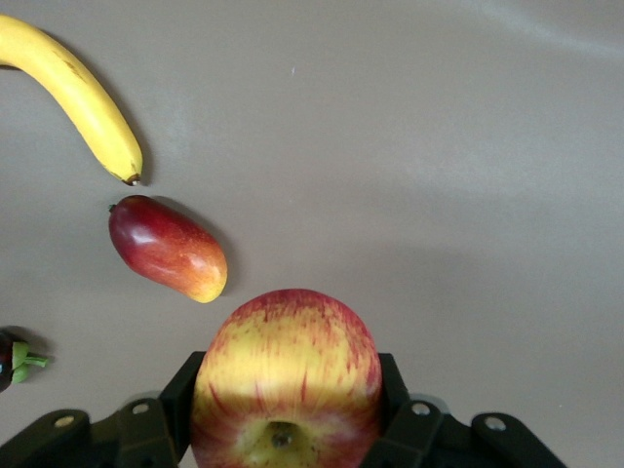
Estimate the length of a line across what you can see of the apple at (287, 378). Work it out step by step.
Real size ≈ 6.1 cm
Endpoints: (196, 378), (380, 378)
Apparent size = 380 - 196 = 184 px
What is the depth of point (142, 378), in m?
0.406
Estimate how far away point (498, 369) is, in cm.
43.8
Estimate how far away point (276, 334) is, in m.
0.123
